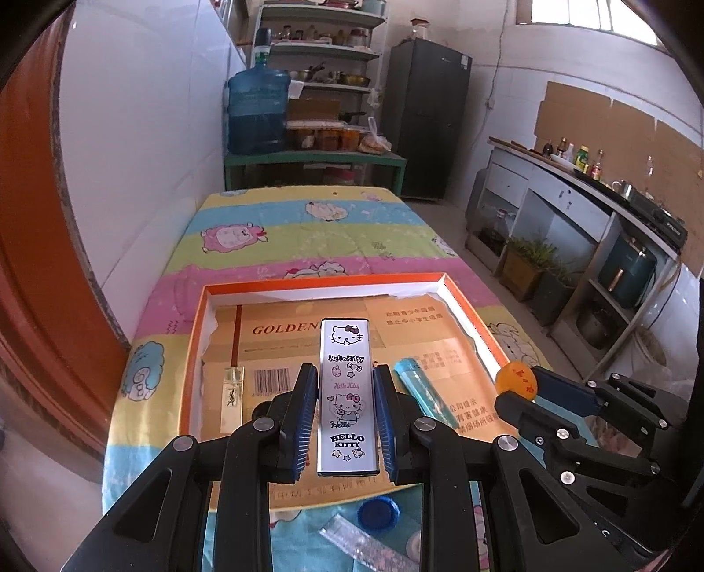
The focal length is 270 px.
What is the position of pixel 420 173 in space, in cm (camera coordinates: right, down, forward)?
(63.0, -110.4, 210.0)

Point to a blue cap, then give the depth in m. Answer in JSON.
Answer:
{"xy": [378, 512], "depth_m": 0.149}

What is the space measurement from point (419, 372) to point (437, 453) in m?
0.18

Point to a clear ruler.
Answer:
[364,546]

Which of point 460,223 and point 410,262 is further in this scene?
point 460,223

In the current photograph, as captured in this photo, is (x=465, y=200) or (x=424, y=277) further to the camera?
(x=465, y=200)

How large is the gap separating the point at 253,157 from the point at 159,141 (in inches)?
29.26

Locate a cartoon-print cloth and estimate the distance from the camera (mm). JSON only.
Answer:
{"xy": [307, 229], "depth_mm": 468}

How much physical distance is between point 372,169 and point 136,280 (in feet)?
8.05

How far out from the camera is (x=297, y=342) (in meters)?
0.27

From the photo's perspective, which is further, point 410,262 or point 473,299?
point 410,262

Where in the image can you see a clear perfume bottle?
(231,396)

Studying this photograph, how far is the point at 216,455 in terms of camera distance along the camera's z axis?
66mm

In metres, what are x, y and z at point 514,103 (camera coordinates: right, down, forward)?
(1.300, -1.547, 1.384)

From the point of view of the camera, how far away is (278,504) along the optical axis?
0.15 m

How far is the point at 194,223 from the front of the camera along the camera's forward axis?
18.34 inches

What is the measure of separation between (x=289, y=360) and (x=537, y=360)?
0.991 ft

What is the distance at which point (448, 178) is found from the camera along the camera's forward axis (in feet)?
7.18

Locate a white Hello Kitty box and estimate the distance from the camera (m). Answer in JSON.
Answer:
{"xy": [347, 396], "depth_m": 0.112}

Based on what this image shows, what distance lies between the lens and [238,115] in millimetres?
860

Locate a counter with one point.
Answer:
(585, 193)

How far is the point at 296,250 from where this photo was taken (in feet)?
1.34

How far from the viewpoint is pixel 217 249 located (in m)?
0.39
